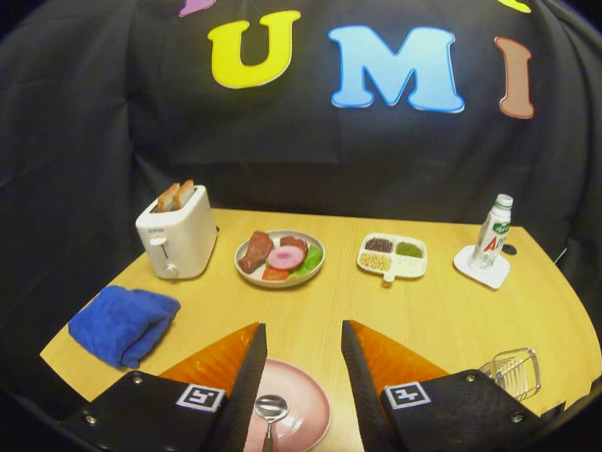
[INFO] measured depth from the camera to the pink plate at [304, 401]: 24 cm
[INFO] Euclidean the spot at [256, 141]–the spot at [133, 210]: 61 cm
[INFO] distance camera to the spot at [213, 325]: 38 cm
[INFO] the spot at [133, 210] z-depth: 88 cm
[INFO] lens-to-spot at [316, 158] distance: 69 cm
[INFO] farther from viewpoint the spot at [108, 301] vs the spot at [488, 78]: The spot at [488, 78]
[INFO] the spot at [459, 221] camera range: 69 cm
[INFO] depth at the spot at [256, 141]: 70 cm
